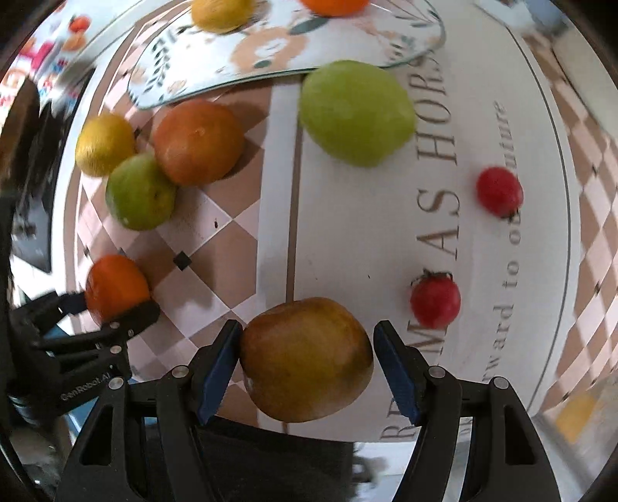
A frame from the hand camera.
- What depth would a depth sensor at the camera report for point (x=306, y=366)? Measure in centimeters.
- 7.9 cm.
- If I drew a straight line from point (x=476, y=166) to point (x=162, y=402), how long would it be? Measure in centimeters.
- 19.4 cm.
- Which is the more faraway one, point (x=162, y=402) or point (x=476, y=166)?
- Point (x=476, y=166).
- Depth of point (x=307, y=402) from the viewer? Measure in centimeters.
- 7.9 cm.
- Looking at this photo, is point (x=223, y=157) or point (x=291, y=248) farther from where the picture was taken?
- Point (x=291, y=248).
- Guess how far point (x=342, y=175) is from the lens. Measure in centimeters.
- 13.2 cm.
